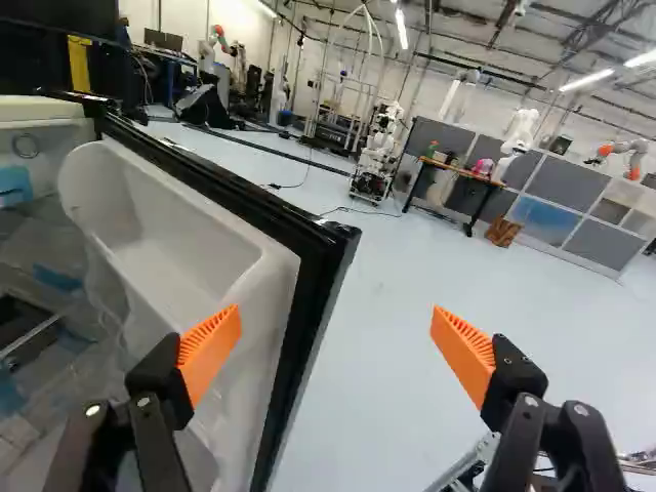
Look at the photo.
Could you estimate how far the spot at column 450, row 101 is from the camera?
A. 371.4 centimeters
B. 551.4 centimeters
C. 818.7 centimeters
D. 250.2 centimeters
A
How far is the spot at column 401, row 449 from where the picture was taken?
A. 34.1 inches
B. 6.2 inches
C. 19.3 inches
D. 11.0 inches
A
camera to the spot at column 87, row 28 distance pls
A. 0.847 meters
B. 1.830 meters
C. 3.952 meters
B
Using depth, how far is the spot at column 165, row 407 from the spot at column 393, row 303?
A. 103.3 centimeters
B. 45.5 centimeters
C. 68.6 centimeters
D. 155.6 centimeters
D
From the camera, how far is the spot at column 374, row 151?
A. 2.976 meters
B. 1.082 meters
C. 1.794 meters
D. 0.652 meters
A
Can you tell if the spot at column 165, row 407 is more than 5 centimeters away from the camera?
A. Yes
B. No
A
